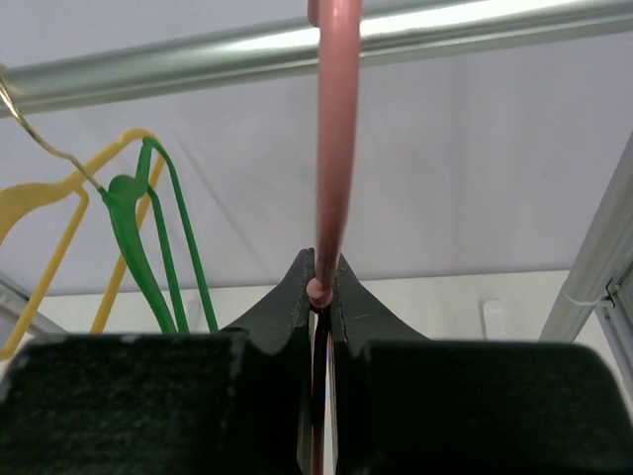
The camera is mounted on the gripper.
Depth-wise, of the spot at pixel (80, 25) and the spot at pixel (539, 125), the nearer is the spot at pixel (80, 25).
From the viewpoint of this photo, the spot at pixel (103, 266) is 678 mm away.
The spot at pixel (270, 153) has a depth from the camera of 486 mm.
